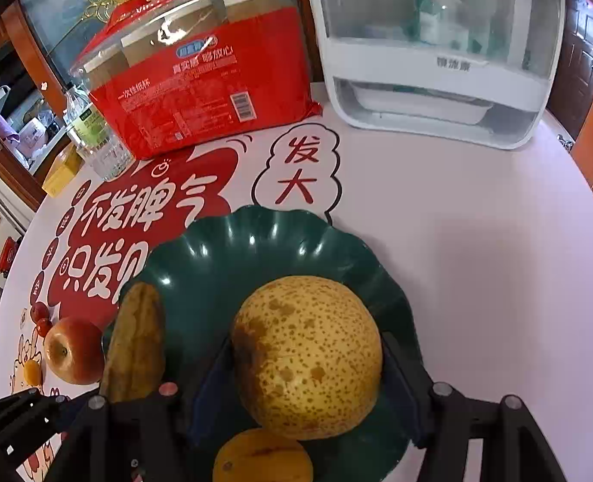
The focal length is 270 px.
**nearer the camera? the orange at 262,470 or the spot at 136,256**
the orange at 262,470

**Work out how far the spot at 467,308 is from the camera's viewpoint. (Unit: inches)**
about 6.2 in

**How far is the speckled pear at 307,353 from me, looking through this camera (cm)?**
about 8.0 cm

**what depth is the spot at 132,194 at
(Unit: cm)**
about 31.6 cm

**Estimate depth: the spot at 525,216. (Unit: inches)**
about 7.3 in

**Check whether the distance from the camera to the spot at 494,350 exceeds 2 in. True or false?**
true

